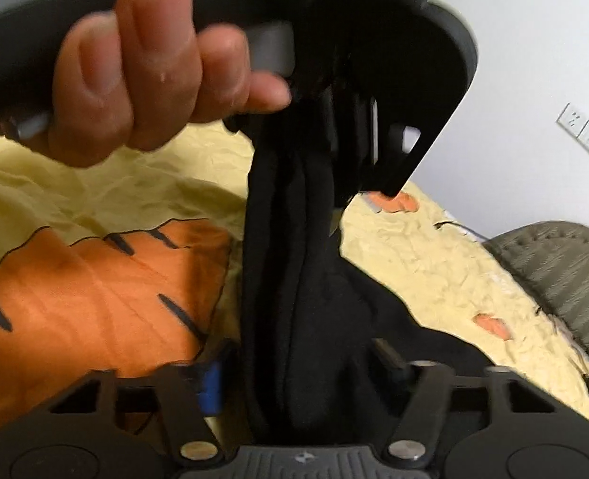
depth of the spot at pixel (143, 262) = 162mm
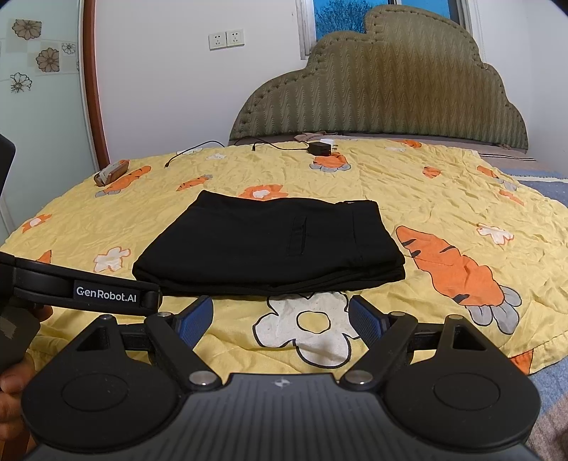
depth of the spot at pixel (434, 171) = 583mm
